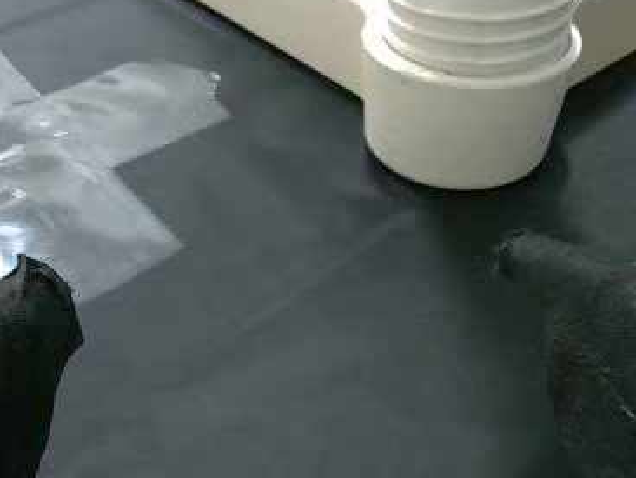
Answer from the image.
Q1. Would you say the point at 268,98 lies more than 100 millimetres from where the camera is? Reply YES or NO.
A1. YES

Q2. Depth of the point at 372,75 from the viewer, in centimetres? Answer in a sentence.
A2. The depth of the point at 372,75 is 19.8 centimetres.

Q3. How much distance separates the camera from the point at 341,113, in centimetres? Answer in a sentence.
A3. The estimated depth of the point at 341,113 from the camera is 24.0 centimetres.

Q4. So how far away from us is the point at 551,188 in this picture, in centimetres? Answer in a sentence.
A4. The estimated depth of the point at 551,188 from the camera is 20.7 centimetres.

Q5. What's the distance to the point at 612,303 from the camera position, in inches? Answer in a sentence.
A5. From the lens, the point at 612,303 is about 3.3 inches away.

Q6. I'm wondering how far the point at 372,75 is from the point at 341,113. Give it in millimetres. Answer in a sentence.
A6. Taking depth into account, the point at 341,113 and the point at 372,75 are 43 millimetres apart.

